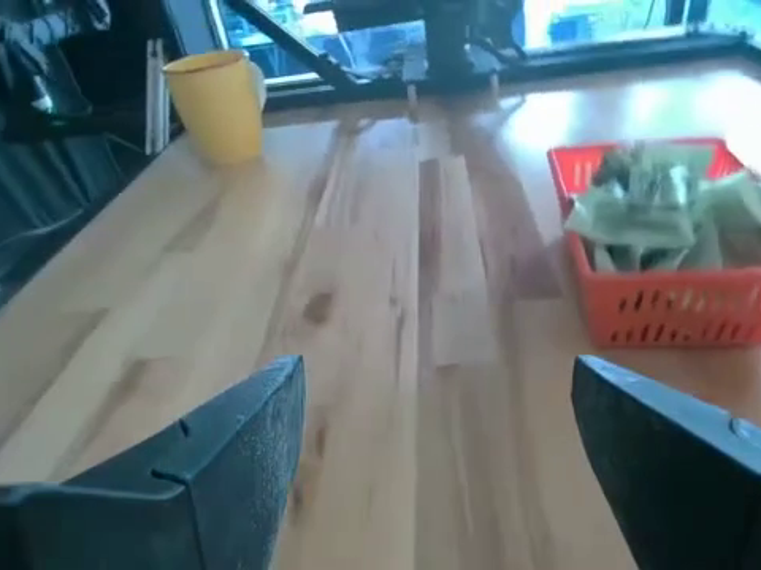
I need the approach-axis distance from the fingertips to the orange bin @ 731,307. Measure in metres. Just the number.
0.124

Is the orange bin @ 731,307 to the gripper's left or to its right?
right

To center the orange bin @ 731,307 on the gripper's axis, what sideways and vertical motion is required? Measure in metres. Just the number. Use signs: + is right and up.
[0.145, -0.037]

